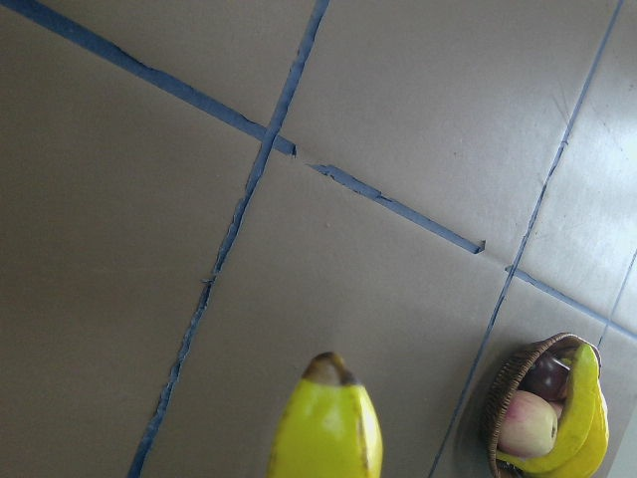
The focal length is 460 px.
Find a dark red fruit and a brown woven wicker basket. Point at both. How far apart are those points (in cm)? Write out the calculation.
Dark red fruit: at (544, 378), depth ≈ 59.5 cm
Brown woven wicker basket: at (562, 344), depth ≈ 62.8 cm
Difference in the image plane ≈ 5.5 cm
Depth difference = 62.8 − 59.5 = 3.3 cm
Straight-line distance = √(difference in the image plane² + depth difference²) = √(5.5² + 3.3²) = 6.4 cm
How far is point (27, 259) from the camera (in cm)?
25.5
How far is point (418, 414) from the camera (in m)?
0.53
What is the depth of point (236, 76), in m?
0.30
